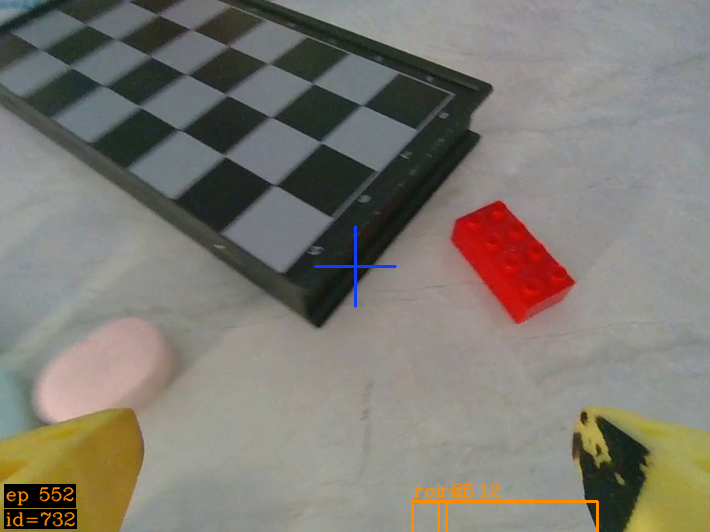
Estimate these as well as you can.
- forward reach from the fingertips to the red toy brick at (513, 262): 0.137 metres
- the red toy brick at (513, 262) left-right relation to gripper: Right
